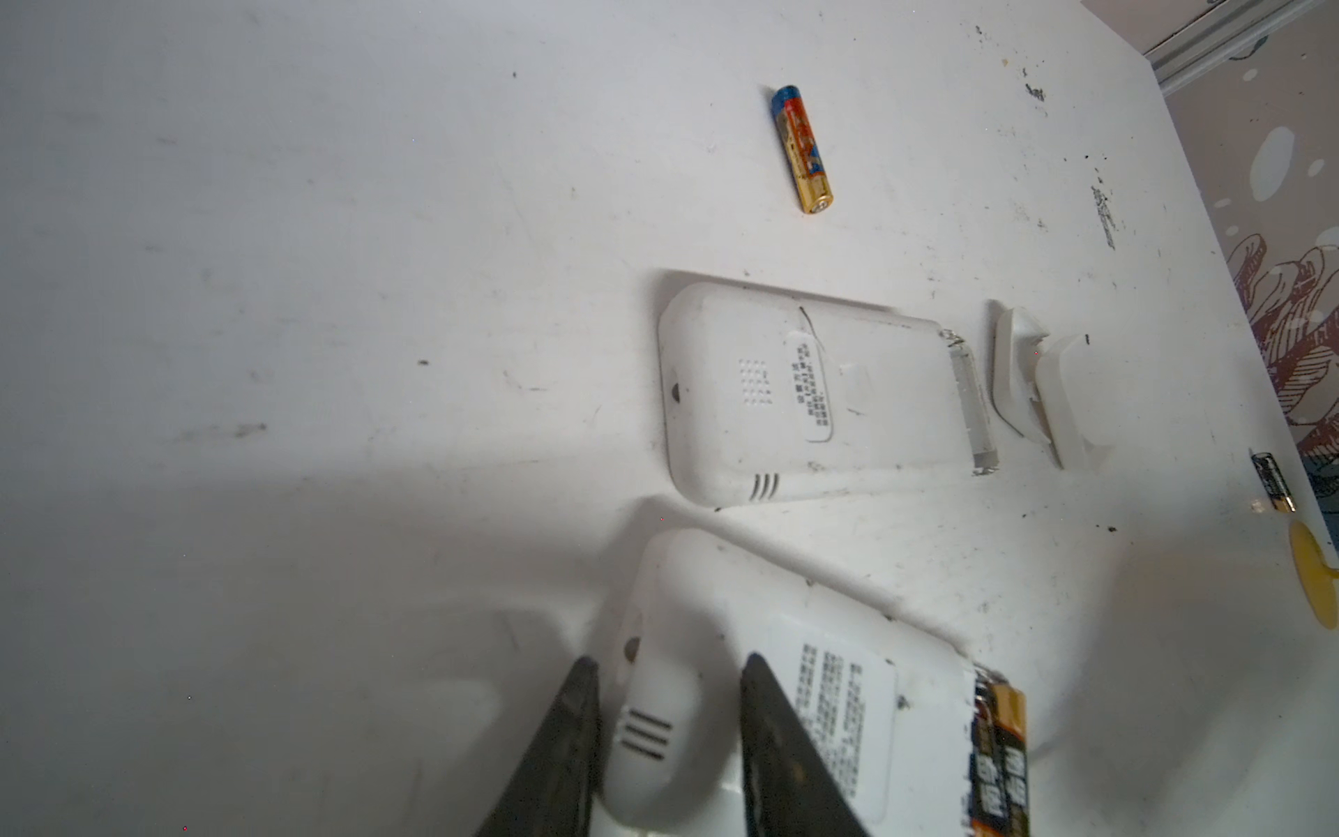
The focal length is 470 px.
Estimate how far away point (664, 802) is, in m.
0.088
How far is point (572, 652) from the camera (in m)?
0.100
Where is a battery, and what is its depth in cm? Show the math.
Position in the image: (788, 106)
Opposite edges: (781, 87), (820, 210)
Size in pixels = √((820 - 781)² + (210 - 87)²) = 129 px
Real size ≈ 4.4 cm
Distance from the camera = focal length · real size / size in pixels = 470 · 4.4 / 129 = 16.0 cm
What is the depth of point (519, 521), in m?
0.100
